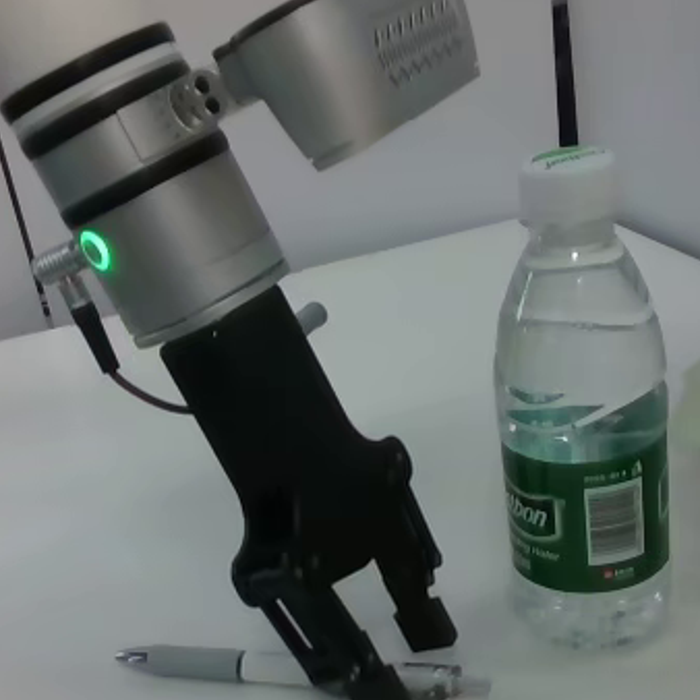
I'd like to know the width of the bottle. Use a full sentence.
The span of the bottle from edge to edge is 58 mm.
Between the bottle at (x=587, y=413) and the pen at (x=249, y=663), how far is it? Use a full sentence.
From the pen to the bottle it is 166 mm.
how long the bottle in real life
Use a full sentence.
In the real world, the longest dimension of the bottle is about 177 mm.
Order the pen and the bottle by distance to the camera: which is closest? Use a full sentence.
Of the two, the pen and the bottle, the one nearest the camera is the bottle.
